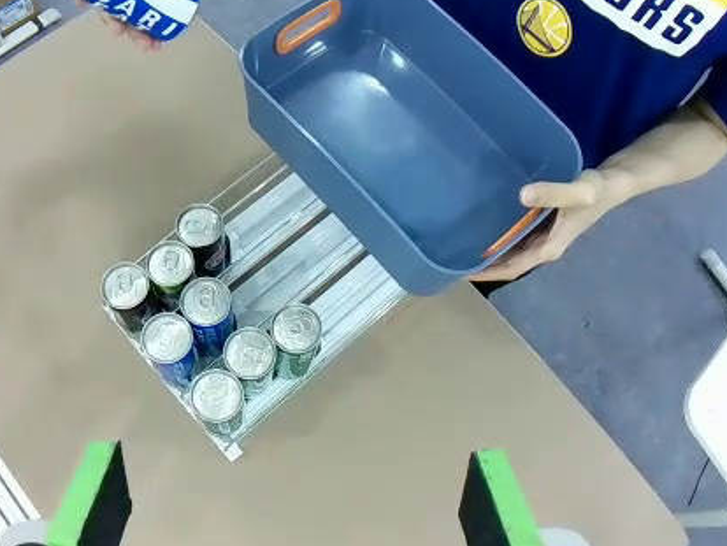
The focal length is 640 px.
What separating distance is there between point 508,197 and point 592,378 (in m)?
1.320

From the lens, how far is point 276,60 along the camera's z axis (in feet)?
1.897

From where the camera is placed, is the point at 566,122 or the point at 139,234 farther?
the point at 139,234

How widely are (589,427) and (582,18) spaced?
1.629ft

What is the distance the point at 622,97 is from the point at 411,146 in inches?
8.96

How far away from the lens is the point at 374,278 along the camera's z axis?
793 mm

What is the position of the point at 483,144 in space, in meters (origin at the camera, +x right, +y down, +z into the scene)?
(0.122, -0.127, 0.617)

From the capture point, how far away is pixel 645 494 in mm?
749

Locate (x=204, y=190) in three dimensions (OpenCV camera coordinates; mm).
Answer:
(-207, -109, 806)

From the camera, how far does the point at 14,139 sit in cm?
79.4

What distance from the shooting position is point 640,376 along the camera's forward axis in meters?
1.777

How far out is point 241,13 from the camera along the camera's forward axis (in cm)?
201.7

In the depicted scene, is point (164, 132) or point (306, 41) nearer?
point (306, 41)

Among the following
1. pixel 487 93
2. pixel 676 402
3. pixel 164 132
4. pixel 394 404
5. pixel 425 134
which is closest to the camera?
pixel 487 93

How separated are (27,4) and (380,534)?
6.592 feet

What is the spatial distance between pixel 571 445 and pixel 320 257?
400mm

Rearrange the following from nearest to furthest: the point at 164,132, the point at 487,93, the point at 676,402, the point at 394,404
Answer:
the point at 487,93, the point at 394,404, the point at 164,132, the point at 676,402

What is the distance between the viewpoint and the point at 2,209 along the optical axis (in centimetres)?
75.5

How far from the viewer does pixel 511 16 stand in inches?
24.07

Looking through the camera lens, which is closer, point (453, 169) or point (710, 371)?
point (453, 169)

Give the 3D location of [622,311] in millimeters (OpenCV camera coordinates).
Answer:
(800, 113, 1839)

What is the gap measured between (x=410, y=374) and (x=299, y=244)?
21.3 centimetres

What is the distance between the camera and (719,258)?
1.962 m
